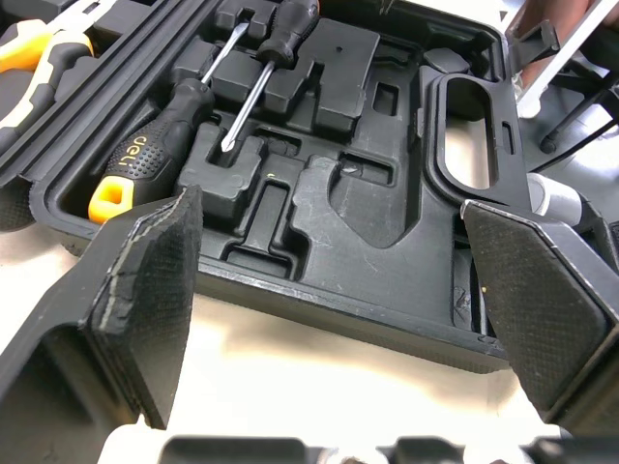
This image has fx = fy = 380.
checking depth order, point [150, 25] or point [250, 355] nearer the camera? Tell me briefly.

That would be point [250, 355].

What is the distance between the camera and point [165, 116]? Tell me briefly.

Somewhere near 16.5cm.

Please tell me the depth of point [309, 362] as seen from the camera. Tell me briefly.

I'd say 14.9cm.

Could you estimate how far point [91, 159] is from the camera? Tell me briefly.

14.1cm.

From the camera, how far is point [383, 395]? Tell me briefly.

Maybe 14.5cm.

